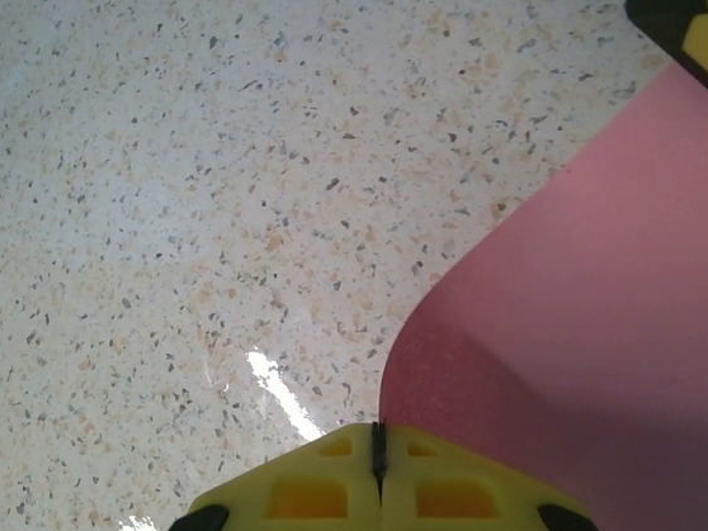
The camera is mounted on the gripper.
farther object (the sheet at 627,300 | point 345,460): The sheet at 627,300.
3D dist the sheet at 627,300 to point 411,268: 2.0 in.
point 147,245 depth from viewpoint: 6.6 in.
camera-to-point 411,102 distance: 5.3 in.
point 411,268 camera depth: 5.1 in.
